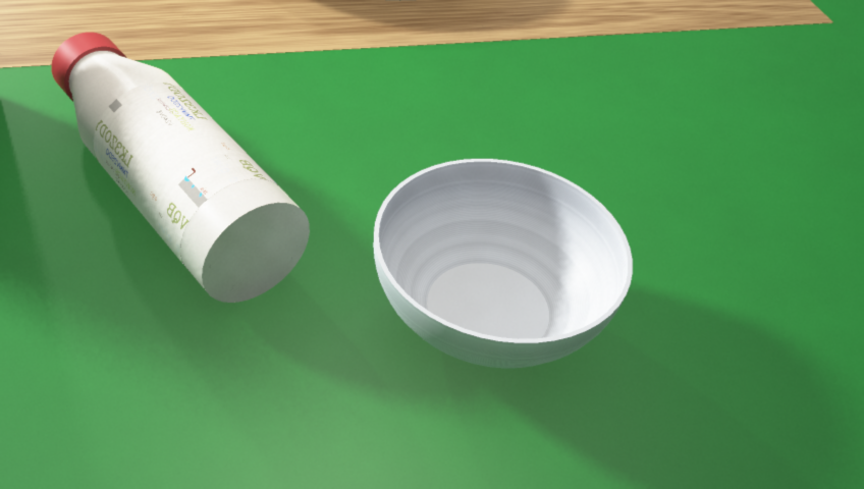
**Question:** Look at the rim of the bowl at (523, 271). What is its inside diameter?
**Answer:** ~3.5 in

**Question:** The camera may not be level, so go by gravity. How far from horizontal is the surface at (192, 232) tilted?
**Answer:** ~59 degrees

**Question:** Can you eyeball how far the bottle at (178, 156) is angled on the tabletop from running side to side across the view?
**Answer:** ~50 degrees

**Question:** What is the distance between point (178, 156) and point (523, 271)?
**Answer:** ~5.5 in

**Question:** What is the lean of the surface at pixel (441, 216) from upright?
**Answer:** ~35 degrees

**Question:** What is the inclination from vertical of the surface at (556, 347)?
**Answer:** ~6 degrees

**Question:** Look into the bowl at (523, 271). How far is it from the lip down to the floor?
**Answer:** ~1.4 in

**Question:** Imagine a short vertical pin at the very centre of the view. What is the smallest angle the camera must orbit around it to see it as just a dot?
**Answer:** ~46 degrees

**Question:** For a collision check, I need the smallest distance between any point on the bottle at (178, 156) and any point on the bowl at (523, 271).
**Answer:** ~1.1 in

